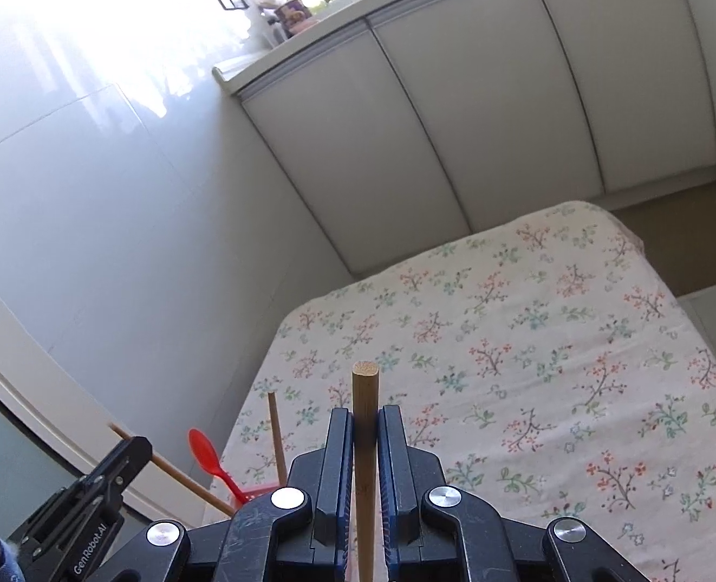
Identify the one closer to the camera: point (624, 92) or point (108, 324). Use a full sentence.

Comparing point (624, 92) with point (108, 324), the nearer to the camera is point (108, 324).

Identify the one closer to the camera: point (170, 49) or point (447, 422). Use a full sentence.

Comparing point (170, 49) with point (447, 422), the nearer to the camera is point (447, 422).

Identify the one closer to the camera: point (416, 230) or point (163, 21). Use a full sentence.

Comparing point (416, 230) with point (163, 21), the nearer to the camera is point (163, 21).

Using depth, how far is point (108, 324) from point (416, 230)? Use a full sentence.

Measured point to point, point (108, 324) and point (416, 230) are 32.2 inches apart.

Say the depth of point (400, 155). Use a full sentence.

Point (400, 155) lies at roughly 38.5 inches from the camera.

